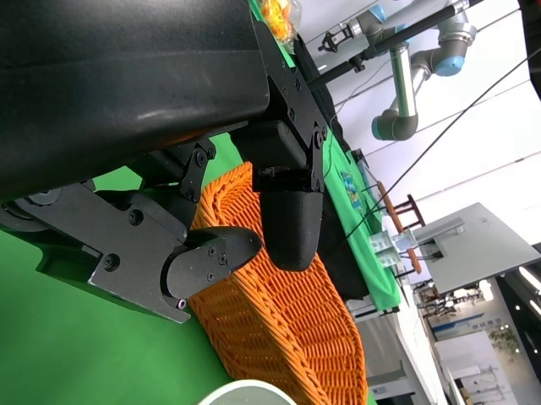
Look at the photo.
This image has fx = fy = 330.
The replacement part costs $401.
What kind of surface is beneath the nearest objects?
A bright green tabletop or covering

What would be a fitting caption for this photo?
A black robot gripper reaches over an orange woven basket in a robotics workspace.

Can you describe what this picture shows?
A close-up black gripper hovers near an orange wicker basket on a green surface, with a robot arm and a bright, open room in the background.

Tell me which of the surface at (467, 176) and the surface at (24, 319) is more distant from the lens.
The surface at (467, 176), by depth.

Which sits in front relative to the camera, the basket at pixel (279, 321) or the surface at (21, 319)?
The surface at (21, 319) is closest.

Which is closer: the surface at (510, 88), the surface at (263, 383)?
Going with the surface at (263, 383).

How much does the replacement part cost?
$401

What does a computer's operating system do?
It manages the computer's hardware and lets other programs run.

